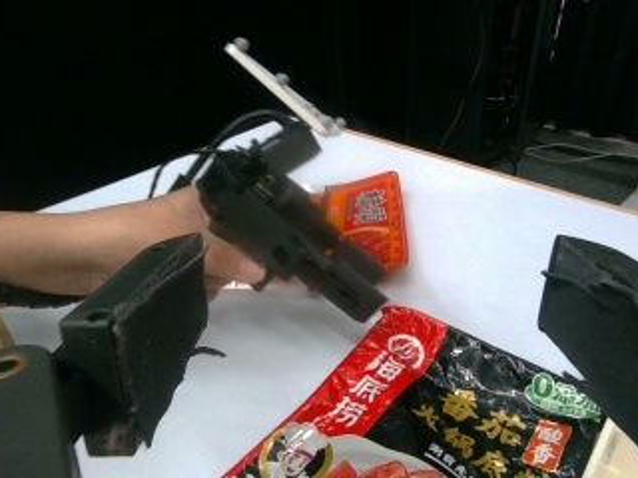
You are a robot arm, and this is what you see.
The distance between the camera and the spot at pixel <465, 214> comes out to 458 millimeters.
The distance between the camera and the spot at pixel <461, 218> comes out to 454 millimeters.
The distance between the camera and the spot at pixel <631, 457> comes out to 222 millimeters.
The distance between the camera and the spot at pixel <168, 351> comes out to 76 millimeters.
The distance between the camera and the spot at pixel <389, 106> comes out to 1634 millimeters.
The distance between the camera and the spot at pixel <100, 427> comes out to 67 millimeters.
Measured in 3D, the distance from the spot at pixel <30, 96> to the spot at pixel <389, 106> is 1136 millimeters.
